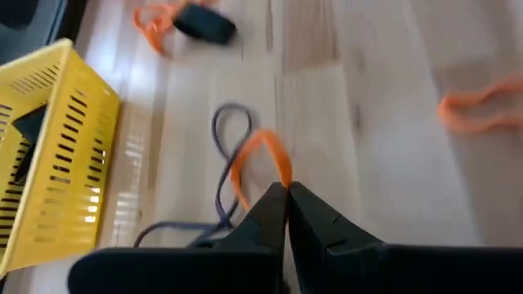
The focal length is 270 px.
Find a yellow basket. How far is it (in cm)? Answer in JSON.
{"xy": [50, 208], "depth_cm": 15.6}
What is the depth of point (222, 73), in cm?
19.5
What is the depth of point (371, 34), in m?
0.16
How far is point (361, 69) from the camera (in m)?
0.15
